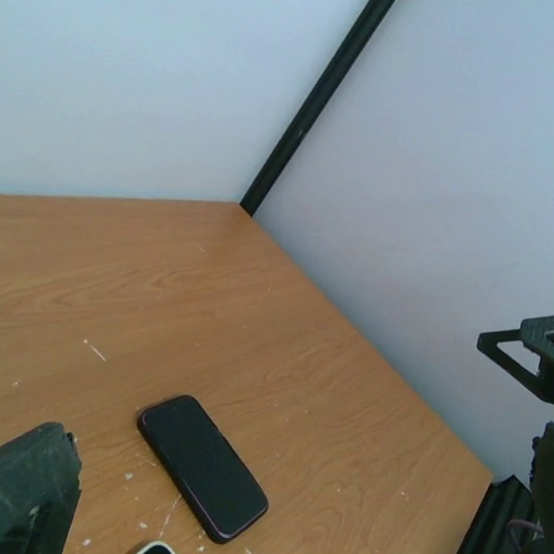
the phone at (x=220, y=490) size along longest axis = 0.150m
